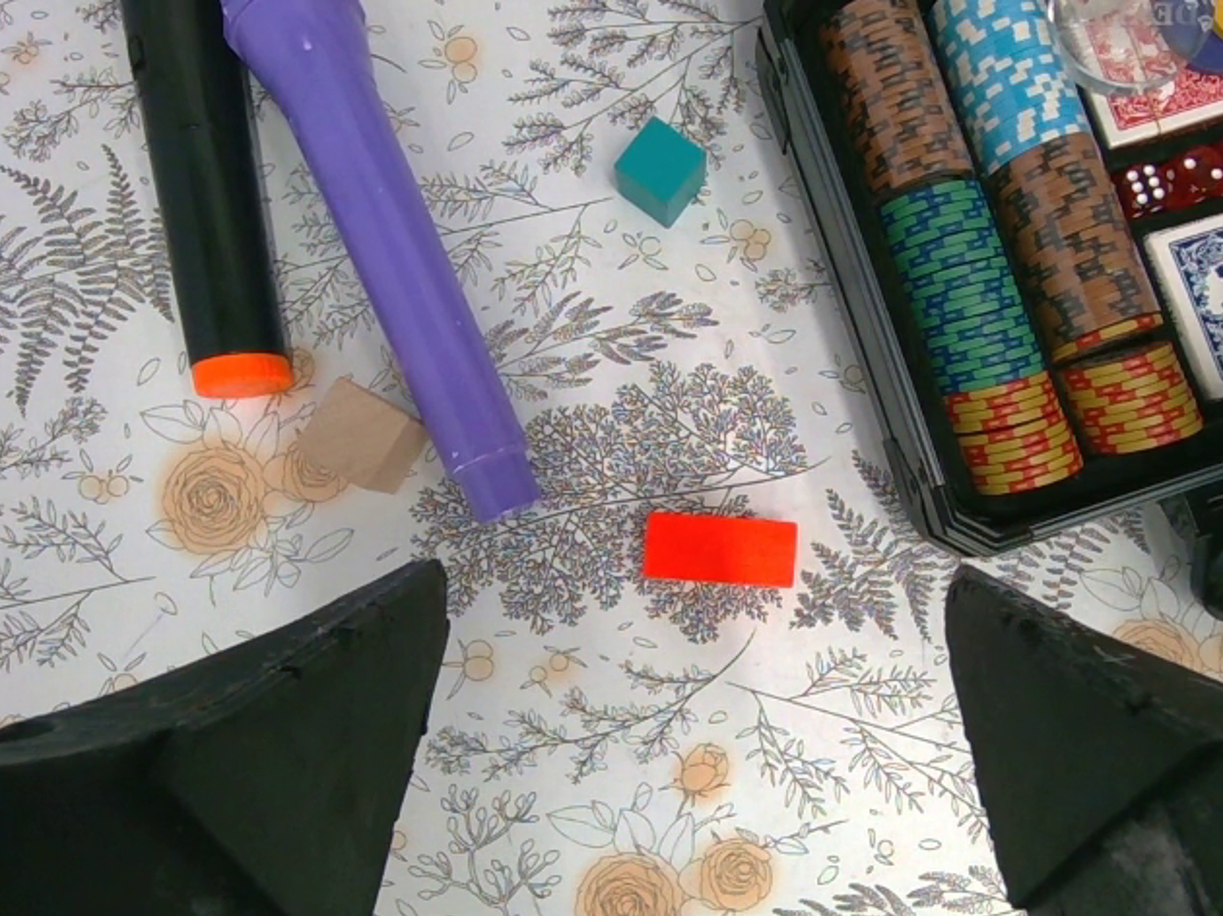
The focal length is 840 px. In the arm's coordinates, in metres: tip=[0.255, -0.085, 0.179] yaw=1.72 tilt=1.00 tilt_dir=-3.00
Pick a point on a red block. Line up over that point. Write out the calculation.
Red block: pixel (734, 552)
Going straight down, the gripper lands at: (686, 578)
Offset right in the image ~ 0.018 m
Offset up in the image ~ 0.009 m
Image right, in the arm's axes = (cos(yaw), sin(yaw)) = (cos(1.72), sin(1.72)) = (-0.149, 0.989)
Image up, in the arm's axes = (-sin(yaw), cos(yaw)) = (-0.989, -0.149)
Move = offset right * image right + offset up * image up = 0.018 * (-0.149, 0.989) + 0.009 * (-0.989, -0.149) = (-0.012, 0.016) m
New position = tip + move = (0.255, -0.085) + (-0.012, 0.016) = (0.243, -0.069) m
Distance to move = sqrt((-0.012)**2 + 0.016**2) = 0.02000 m
Lined up already (within 0.02 m)? 0.02000 >= 0.02, so no
